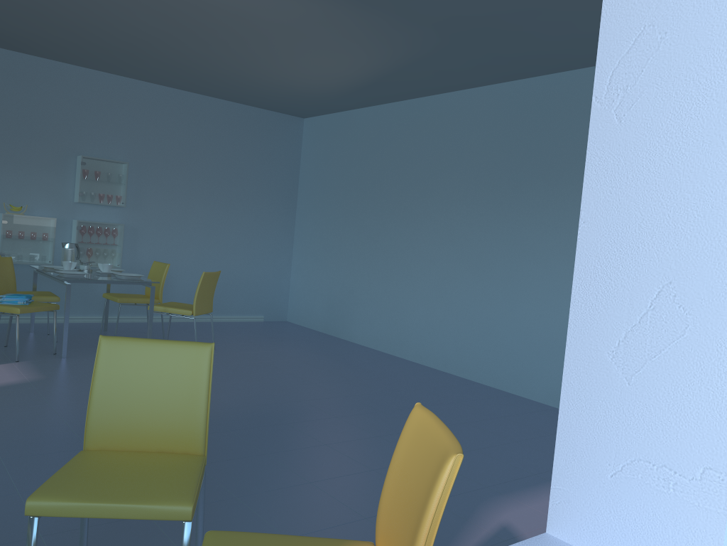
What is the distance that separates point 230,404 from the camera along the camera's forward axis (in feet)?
12.6

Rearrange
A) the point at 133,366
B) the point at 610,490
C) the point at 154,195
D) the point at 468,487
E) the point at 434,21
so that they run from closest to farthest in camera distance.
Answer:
1. the point at 610,490
2. the point at 133,366
3. the point at 468,487
4. the point at 434,21
5. the point at 154,195

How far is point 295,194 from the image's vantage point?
7.74 m

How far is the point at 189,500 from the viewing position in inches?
61.1

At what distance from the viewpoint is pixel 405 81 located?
555 cm

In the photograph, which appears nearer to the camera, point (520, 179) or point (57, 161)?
point (520, 179)

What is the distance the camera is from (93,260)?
20.3 ft

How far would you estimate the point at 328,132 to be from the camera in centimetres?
724

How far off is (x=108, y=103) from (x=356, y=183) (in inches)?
103

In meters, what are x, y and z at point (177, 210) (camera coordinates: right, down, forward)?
(-2.02, -0.67, 6.83)

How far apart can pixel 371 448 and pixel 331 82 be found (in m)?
3.73

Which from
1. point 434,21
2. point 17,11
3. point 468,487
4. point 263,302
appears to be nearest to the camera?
point 468,487

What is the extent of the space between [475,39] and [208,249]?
3989 mm

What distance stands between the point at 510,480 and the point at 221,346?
340cm

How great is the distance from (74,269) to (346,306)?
2714mm

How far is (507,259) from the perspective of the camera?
496 centimetres

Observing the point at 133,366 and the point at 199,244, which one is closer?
the point at 133,366

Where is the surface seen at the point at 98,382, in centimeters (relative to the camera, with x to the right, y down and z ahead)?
(-79, 32, 187)

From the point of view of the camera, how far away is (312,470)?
2872 millimetres

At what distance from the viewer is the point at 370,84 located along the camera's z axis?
19.0 feet

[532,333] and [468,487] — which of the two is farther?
[532,333]

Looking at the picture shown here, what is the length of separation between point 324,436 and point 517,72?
128 inches

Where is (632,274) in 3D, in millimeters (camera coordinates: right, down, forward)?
(303, 2, 711)
